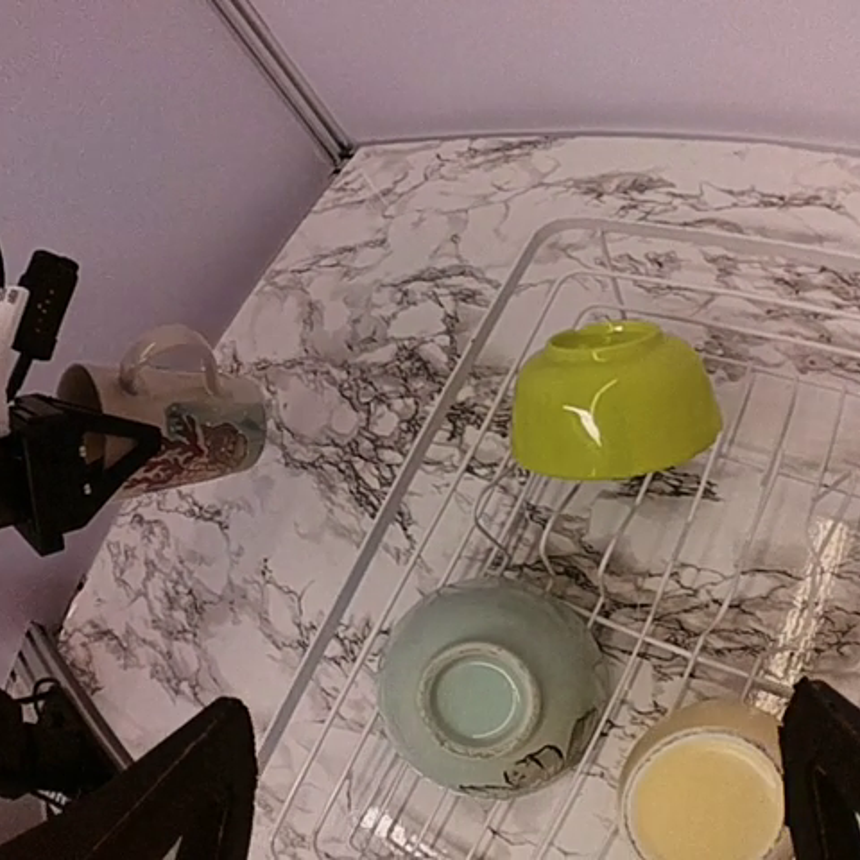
> If the cream mug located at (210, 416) gets towed away from the middle of the image, which side goes first, right or left?
Left.
> Rotate the picture 90 degrees anticlockwise: which edge, top or bottom, is the lime bowl located at (617, 404) now closer to?
Top.
